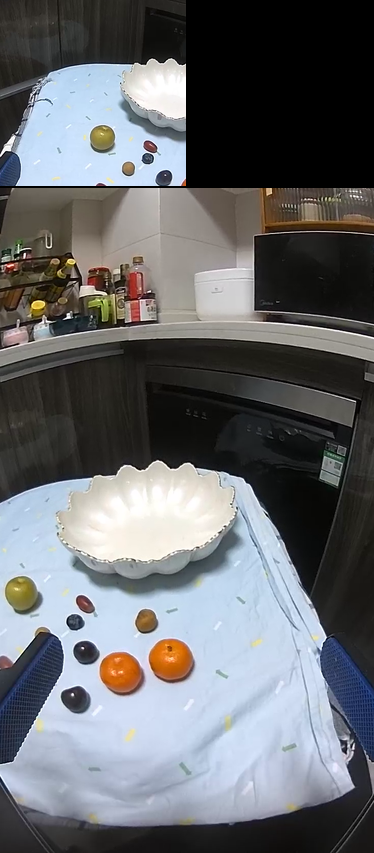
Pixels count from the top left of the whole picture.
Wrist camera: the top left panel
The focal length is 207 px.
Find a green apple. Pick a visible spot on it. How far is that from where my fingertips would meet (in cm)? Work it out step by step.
Where the fingertips would meet: pixel (103, 148), depth ≈ 13.1 cm
Green apple: pixel (103, 138), depth ≈ 37.2 cm
Forward = object depth − fingertip depth = 37.2 − 13.1 = 24.1 cm
Right of the fingertips ≈ -0.2 cm
Down from the fingertips ≈ 4.6 cm
Total distance = √(forward² + right² + down²) = √(24.1² + (-0.2)² + 4.6²) = 24.5 cm
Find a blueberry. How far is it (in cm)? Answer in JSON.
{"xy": [147, 158], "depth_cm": 35.9}
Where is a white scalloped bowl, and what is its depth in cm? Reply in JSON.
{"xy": [175, 94], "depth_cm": 55.1}
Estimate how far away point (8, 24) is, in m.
0.570
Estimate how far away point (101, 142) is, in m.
0.372
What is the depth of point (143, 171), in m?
0.346
